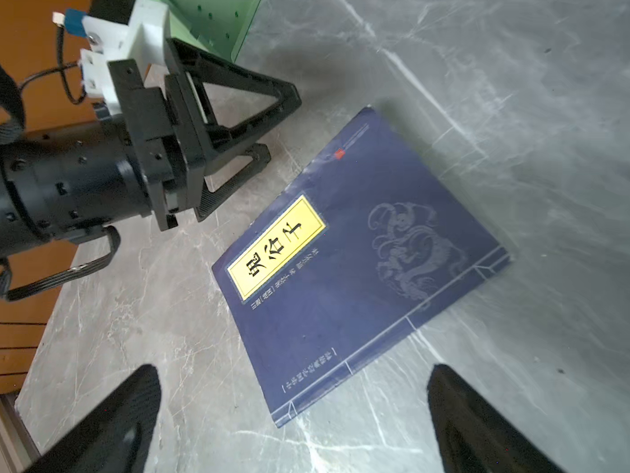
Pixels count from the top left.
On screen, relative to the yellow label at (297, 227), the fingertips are lower.
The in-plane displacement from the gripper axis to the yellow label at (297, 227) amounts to 0.7 cm right and 3.6 cm down.
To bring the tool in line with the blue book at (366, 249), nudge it right.
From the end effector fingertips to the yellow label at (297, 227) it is 15.4 cm.
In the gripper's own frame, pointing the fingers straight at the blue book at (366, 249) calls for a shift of 5.5 cm right and 3.4 cm down.
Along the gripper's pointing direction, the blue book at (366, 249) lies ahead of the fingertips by 11.7 cm.
